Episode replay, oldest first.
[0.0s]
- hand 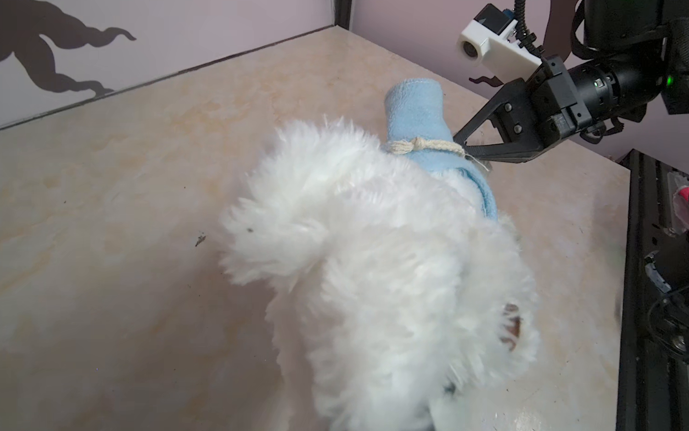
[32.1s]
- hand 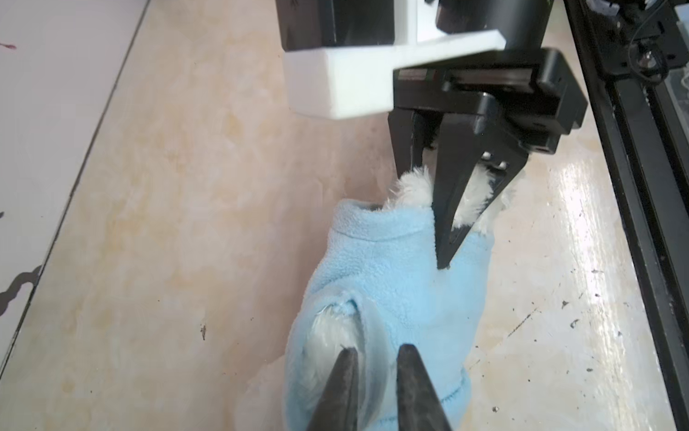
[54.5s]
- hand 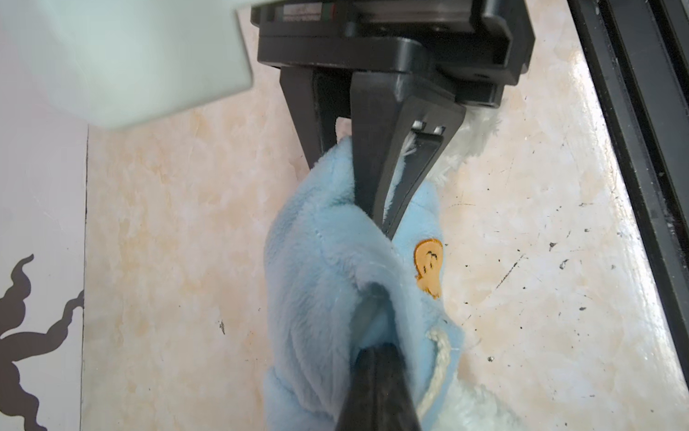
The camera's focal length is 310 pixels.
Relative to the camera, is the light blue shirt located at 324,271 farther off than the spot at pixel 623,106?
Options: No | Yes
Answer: No
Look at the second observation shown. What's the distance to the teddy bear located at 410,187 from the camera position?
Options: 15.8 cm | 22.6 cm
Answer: 15.8 cm
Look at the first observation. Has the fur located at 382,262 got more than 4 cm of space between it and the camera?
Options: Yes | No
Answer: Yes
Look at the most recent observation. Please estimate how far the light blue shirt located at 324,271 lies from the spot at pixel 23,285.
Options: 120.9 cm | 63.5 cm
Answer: 63.5 cm
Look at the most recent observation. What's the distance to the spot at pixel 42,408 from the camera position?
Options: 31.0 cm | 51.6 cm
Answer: 51.6 cm
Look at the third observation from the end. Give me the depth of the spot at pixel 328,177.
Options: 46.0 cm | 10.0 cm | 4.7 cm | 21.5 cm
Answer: 10.0 cm
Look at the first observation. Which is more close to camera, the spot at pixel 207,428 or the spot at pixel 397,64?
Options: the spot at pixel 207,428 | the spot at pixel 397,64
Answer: the spot at pixel 207,428
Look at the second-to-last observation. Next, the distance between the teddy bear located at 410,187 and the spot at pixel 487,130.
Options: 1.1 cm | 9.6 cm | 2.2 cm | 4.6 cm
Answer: 4.6 cm
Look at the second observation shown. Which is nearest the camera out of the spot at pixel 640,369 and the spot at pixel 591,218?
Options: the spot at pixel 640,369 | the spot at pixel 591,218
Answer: the spot at pixel 640,369
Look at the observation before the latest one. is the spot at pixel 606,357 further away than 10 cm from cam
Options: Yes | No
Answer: Yes
